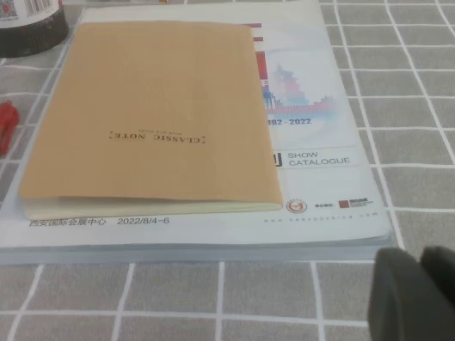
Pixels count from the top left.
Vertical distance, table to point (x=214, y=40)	2.3 cm.
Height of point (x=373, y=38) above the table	0.0 cm.
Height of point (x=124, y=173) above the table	2.7 cm.
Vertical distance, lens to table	21.5 cm.
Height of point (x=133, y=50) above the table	2.7 cm.
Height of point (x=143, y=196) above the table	2.5 cm.
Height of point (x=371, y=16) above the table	0.0 cm.
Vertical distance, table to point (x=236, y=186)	2.0 cm.
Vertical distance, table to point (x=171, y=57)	2.5 cm.
